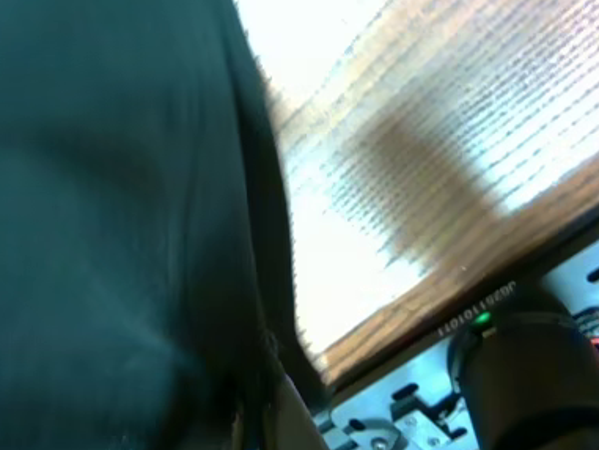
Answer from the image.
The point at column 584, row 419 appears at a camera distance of 16.3 cm.
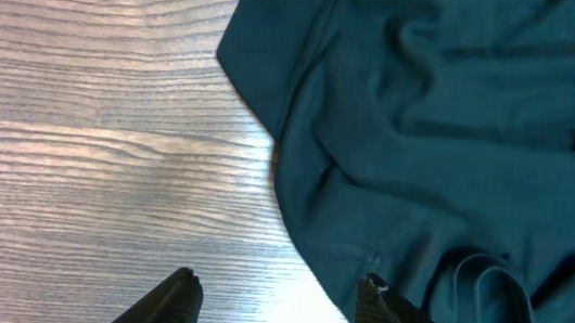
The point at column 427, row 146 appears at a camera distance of 25.1 cm.
